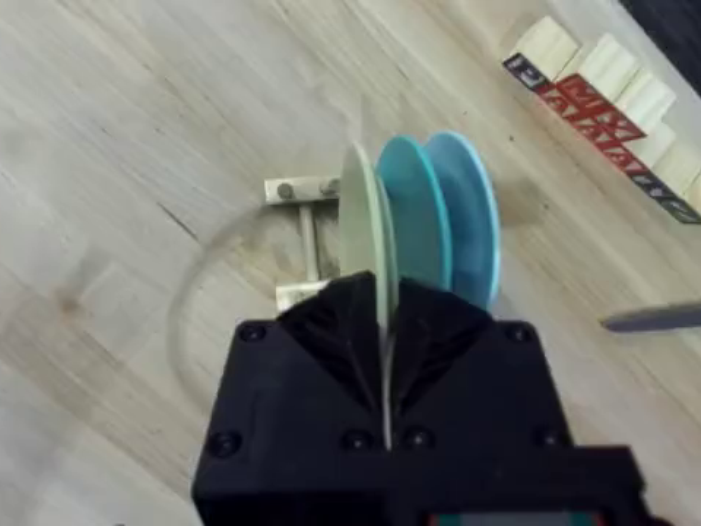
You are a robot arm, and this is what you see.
Along the viewing direction, how far away is the surface at (x=262, y=259)? No need to be exact. Say it as you would aloud. -> thirty-six centimetres
depth from camera for the surface at (x=384, y=82)
No need to be exact. Say it as you would aloud. -> thirty-five centimetres
So how far away from us is the surface at (x=341, y=148) in this picture? No need to be exact. Say it as you would aloud. -> thirty-five centimetres
How far is the surface at (x=430, y=132) from where the picture was taken? No need to be exact. Say it as you would aloud. -> thirty-six centimetres
Camera distance of the surface at (x=694, y=351)? No need to be exact. Say it as you would aloud. -> thirty-nine centimetres
Could you estimate how far the surface at (x=562, y=241) is from the camera? No need to be exact. Say it as you would aloud. -> thirty-seven centimetres
